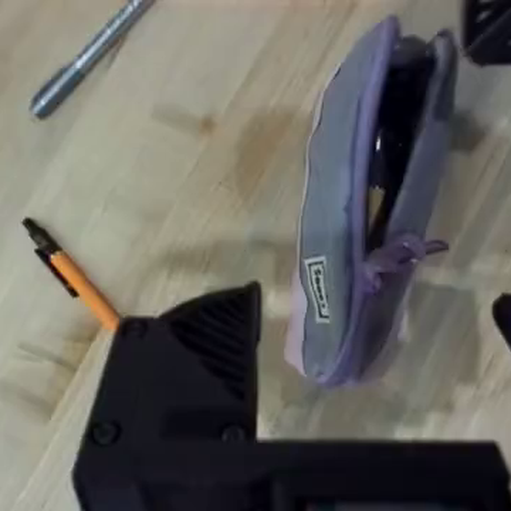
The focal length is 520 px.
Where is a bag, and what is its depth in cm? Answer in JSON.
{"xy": [359, 243], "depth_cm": 26.6}
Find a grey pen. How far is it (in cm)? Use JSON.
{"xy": [90, 57], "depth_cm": 37.1}
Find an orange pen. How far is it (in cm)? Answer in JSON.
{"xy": [68, 270], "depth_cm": 36.0}
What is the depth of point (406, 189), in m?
0.276
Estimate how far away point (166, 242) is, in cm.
36.8
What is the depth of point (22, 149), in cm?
37.4
